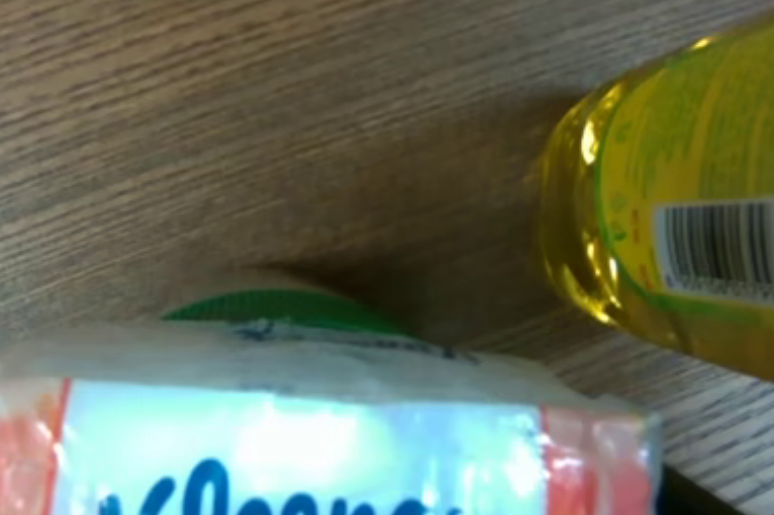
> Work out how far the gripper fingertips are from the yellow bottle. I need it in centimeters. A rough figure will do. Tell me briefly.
About 8cm.
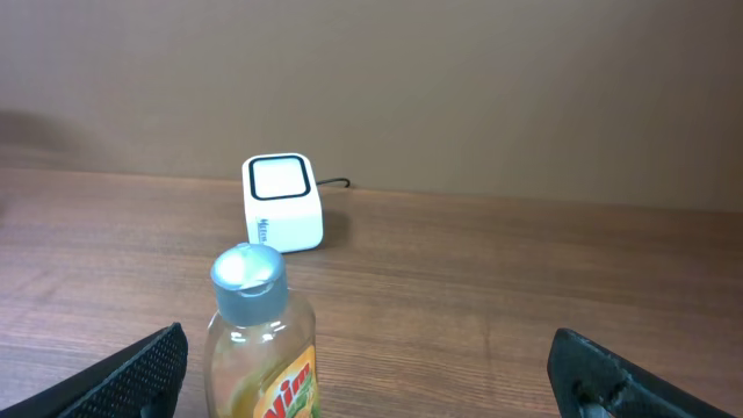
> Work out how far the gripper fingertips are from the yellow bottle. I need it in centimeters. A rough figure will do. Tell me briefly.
About 9cm.
